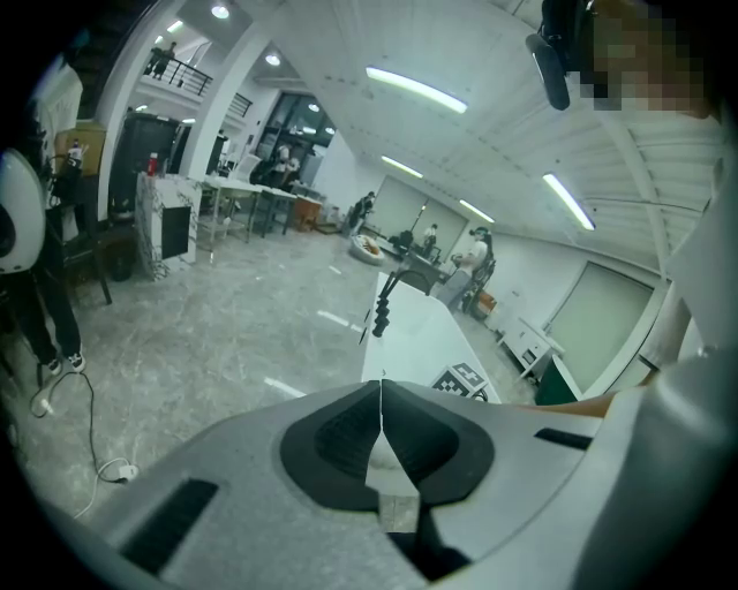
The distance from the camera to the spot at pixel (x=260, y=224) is 2.64 metres.
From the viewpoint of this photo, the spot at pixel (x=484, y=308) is 4.08 metres away.
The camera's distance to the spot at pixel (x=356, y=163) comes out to 4.52 metres.
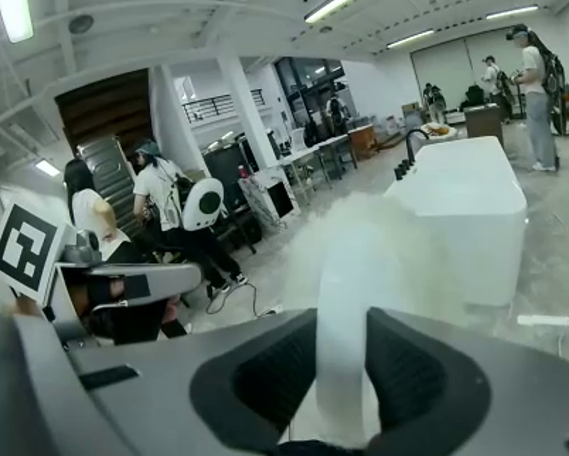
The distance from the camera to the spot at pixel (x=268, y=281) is 1.97 metres.
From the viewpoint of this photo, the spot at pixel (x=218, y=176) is 3.12 metres away.
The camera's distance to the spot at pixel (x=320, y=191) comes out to 3.71 metres.
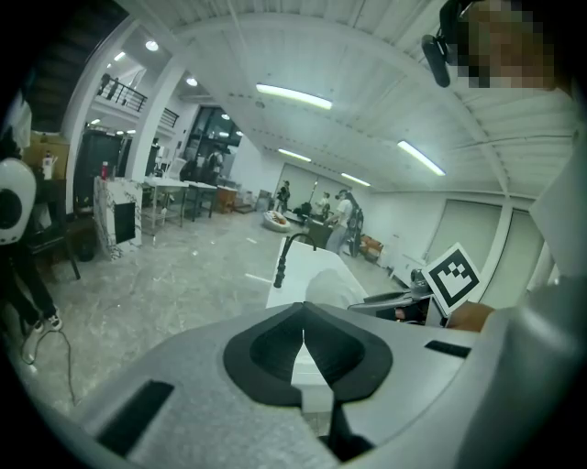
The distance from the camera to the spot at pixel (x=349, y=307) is 0.21 metres.
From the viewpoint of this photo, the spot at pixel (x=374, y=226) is 4.97 metres away.
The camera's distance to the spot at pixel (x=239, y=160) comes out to 4.96 metres.
